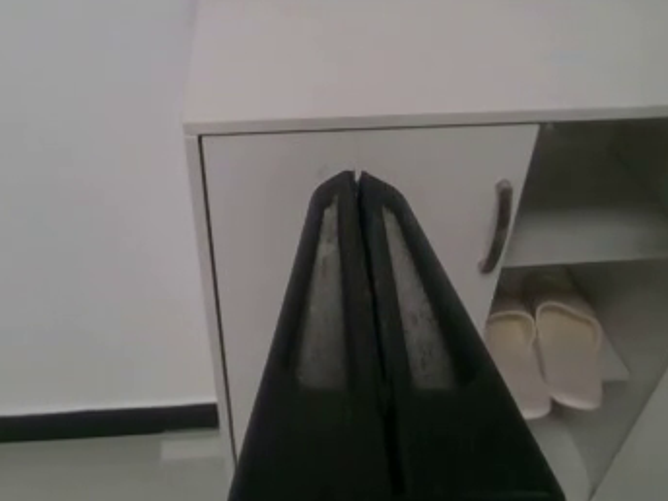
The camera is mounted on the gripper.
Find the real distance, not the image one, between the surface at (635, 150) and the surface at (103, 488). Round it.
30 in
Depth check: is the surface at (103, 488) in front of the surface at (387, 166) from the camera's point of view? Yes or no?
No
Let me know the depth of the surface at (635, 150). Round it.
25 in
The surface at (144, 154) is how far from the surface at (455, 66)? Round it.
13 in
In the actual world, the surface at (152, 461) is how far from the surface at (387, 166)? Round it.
26 in
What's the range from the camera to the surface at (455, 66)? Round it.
16 in
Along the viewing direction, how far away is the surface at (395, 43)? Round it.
17 in
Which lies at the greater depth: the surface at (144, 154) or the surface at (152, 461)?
The surface at (152, 461)
